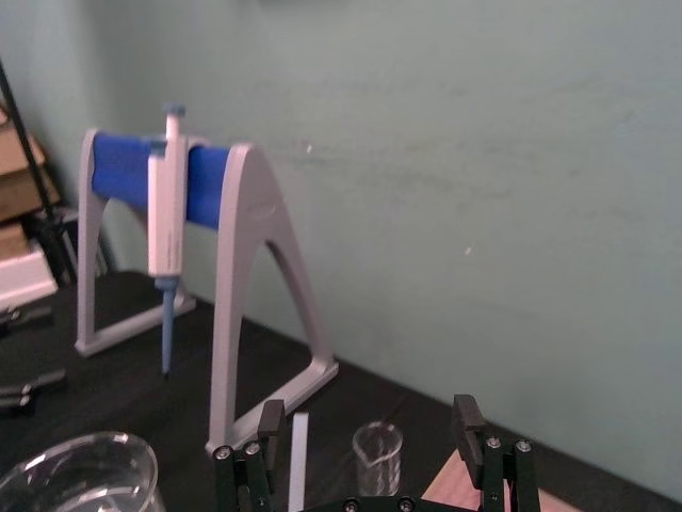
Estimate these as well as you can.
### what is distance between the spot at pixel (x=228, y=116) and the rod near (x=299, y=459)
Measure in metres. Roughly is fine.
0.82 m

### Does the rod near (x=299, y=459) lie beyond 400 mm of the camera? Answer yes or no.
No

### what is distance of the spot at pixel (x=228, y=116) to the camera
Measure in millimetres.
872 mm

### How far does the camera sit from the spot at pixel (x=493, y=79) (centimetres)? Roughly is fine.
54 cm

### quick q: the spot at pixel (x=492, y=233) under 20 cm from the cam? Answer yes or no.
No

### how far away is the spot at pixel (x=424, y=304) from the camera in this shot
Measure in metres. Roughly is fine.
0.74 m

